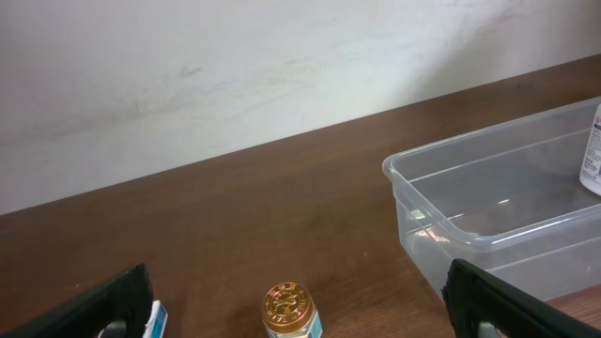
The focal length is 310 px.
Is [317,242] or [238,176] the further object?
[238,176]

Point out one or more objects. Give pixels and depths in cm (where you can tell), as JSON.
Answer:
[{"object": "container", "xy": [441, 203]}, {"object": "jar", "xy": [288, 311], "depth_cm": 22.0}]

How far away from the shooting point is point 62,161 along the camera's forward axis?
553mm

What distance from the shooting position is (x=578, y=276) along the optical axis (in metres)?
0.239

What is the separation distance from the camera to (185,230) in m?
0.420

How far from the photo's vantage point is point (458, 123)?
0.545 metres

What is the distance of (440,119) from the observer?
0.574m

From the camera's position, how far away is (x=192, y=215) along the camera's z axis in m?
0.448

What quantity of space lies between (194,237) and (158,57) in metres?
0.320

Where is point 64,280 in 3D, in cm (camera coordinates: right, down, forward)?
(-29.8, 13.9, 37.8)

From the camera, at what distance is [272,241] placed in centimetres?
36.8

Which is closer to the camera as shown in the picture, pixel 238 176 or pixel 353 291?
pixel 353 291

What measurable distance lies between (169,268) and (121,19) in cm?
40.0

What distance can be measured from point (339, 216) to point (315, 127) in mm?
292

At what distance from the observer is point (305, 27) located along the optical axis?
1.806 feet

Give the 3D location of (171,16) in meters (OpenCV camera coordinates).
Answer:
(-0.215, -0.251, 0.496)

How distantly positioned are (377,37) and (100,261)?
58.7cm
